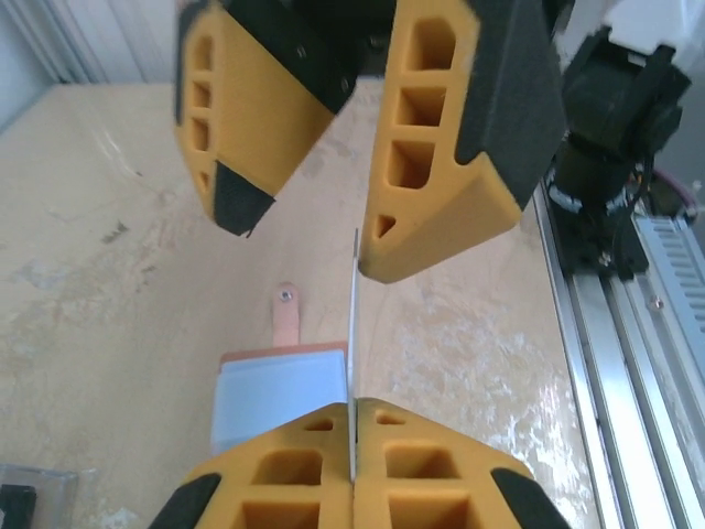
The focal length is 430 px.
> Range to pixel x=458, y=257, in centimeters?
around 39.8 centimeters
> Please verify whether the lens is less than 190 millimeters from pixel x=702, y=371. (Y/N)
N
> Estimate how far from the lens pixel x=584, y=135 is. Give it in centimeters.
around 34.3 centimeters
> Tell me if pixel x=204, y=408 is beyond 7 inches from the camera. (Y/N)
Y
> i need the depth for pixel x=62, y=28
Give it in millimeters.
around 689 millimeters
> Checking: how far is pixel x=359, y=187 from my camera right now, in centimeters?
around 47.1 centimeters
